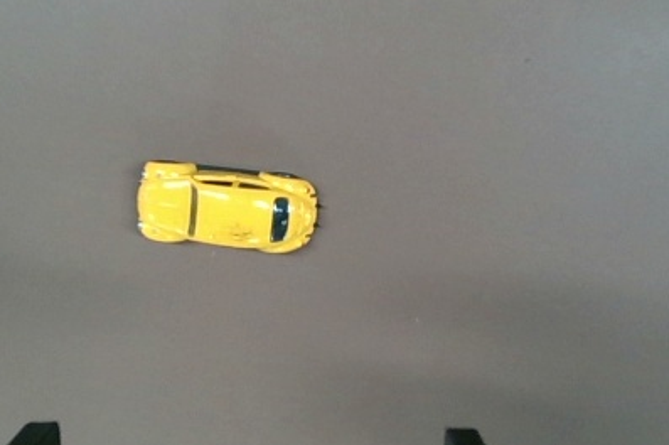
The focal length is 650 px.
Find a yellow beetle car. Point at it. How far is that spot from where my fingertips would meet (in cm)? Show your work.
Where the fingertips would meet: pixel (257, 440), depth: about 16.4 cm
Yellow beetle car: pixel (213, 204), depth: about 36.9 cm
Ahead = object depth - fingertip depth = 36.9 - 16.4 = 20.5 cm
Right of the fingertips: about -3.9 cm
Down from the fingertips: about -5.9 cm
Total distance = sqrt(ahead^2 + right^2 + down^2) = sqrt(20.5^2 + (-3.9)^2 + (-5.9)^2) = 21.7 cm
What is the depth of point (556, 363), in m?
0.41
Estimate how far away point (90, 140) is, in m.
0.40
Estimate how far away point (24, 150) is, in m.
0.40
